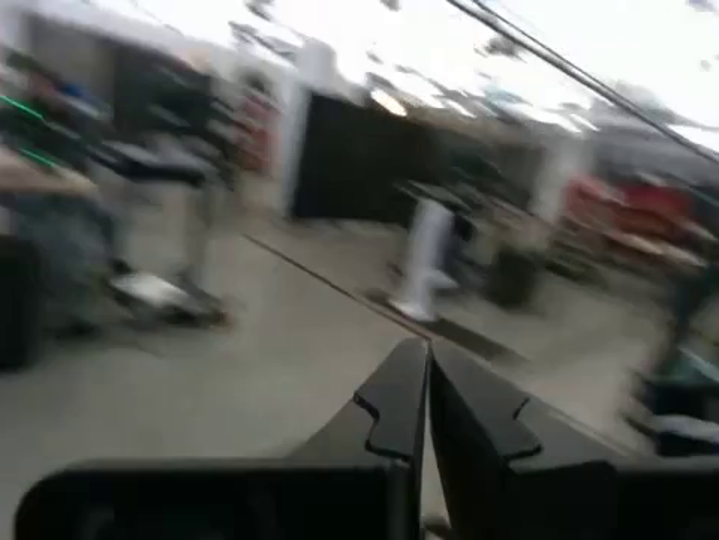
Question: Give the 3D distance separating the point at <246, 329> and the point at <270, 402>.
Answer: Around 75.8 cm.

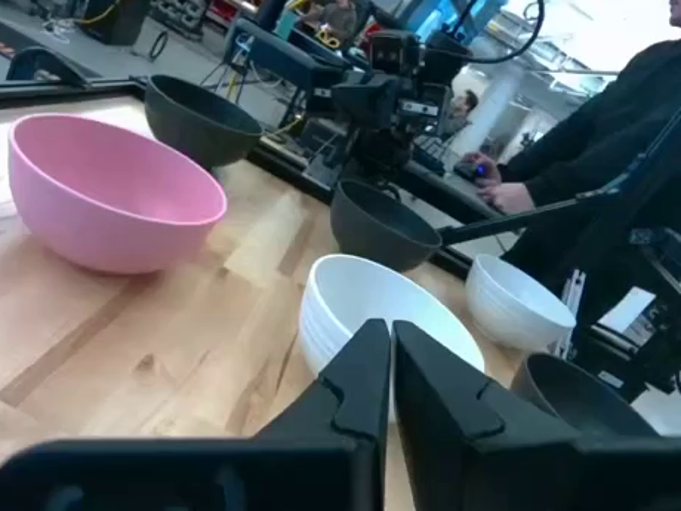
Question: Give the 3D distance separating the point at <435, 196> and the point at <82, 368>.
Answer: Around 60.9 cm.

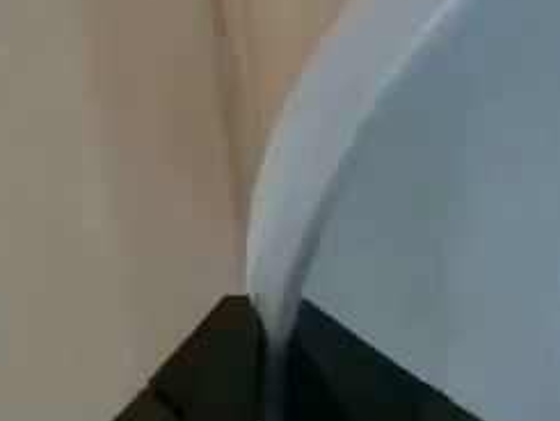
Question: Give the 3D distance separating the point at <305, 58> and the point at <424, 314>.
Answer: Around 6.6 cm.

